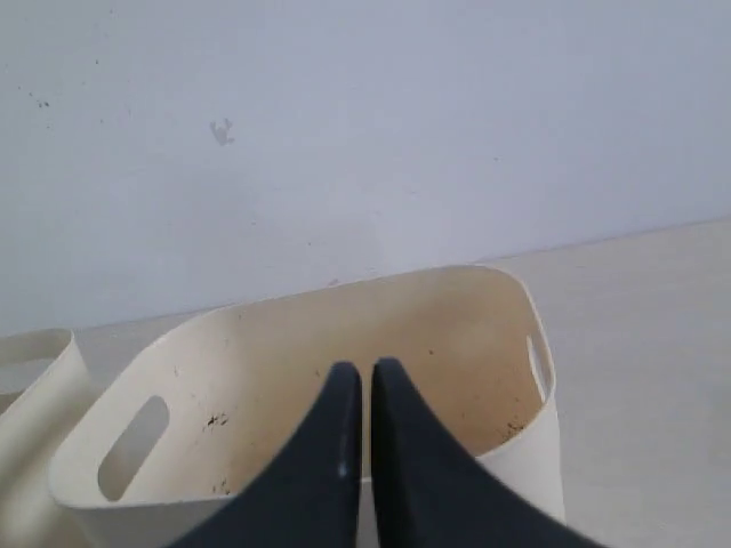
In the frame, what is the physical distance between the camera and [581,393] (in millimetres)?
451

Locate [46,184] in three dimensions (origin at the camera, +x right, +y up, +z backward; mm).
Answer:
(-411, 85, -735)

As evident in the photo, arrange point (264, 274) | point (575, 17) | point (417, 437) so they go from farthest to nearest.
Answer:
point (264, 274)
point (575, 17)
point (417, 437)

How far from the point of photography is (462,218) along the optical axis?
0.717 meters

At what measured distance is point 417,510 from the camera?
0.219 feet

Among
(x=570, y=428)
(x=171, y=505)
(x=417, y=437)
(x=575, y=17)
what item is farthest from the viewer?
(x=575, y=17)

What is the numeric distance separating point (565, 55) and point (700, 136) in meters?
0.187

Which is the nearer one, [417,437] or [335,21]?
[417,437]

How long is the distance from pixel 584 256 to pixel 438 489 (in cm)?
64.7

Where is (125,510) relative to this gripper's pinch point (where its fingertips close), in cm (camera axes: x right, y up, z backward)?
(-9.7, -7.5, -11.2)

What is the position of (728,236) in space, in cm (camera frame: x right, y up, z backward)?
(39.7, 1.4, -62.0)

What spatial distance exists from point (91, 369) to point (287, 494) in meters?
0.711

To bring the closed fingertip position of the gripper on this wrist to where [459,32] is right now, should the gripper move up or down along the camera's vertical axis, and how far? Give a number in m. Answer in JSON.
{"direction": "up", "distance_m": 0.271}

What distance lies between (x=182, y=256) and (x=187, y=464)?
42.6 cm

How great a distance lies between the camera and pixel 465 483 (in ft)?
0.241

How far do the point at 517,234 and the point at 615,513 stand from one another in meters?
0.420

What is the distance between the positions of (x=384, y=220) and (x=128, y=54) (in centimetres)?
36.0

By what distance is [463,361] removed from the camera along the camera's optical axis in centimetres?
37.5

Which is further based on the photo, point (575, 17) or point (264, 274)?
point (264, 274)

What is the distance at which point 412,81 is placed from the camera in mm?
649

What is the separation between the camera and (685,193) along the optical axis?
0.683 meters

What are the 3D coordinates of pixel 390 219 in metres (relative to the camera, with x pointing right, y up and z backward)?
(0.034, 0.039, -0.725)

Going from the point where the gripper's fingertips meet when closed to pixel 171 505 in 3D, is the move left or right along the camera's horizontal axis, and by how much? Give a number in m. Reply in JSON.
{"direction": "left", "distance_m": 0.076}

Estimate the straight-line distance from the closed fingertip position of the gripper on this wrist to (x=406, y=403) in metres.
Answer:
0.025

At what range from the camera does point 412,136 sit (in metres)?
0.676

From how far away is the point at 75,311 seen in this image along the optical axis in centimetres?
81.8
